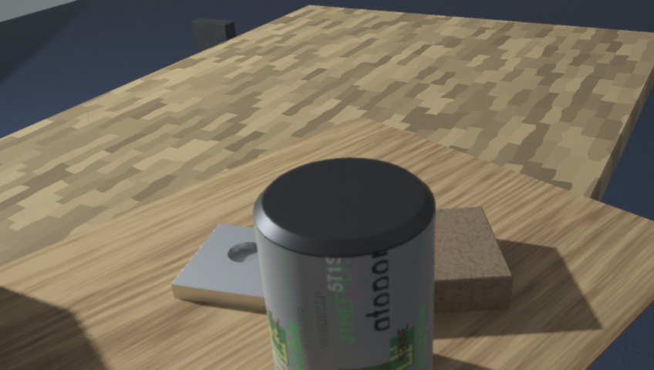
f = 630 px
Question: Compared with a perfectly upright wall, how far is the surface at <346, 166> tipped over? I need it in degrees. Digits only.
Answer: 90

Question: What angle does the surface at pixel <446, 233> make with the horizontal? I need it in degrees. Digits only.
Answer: 0

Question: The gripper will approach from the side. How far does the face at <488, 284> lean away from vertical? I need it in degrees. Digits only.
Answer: 0

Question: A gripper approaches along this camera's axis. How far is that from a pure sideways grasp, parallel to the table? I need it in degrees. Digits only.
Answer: 29

